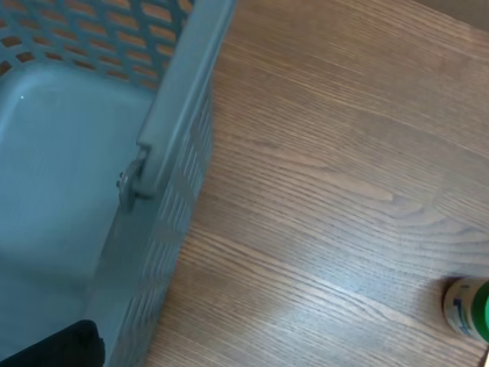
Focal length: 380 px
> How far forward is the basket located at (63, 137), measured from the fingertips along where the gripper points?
about 33.5 cm
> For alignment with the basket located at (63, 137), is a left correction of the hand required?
yes
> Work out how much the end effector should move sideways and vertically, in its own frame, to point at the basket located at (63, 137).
left by 24.9 cm / down by 3.8 cm
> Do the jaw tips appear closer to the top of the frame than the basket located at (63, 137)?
no
